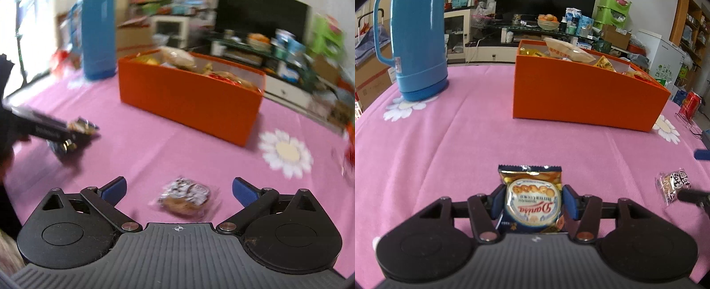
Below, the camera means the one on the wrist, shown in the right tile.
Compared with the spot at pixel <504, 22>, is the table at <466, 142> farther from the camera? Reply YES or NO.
NO
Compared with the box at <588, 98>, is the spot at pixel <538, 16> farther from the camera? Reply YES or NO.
YES
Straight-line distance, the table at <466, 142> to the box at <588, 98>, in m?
about 0.188 meters
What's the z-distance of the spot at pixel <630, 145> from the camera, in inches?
about 10.0 inches
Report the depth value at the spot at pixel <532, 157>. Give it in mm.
about 206 millimeters
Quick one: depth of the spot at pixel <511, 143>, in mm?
about 219 millimeters
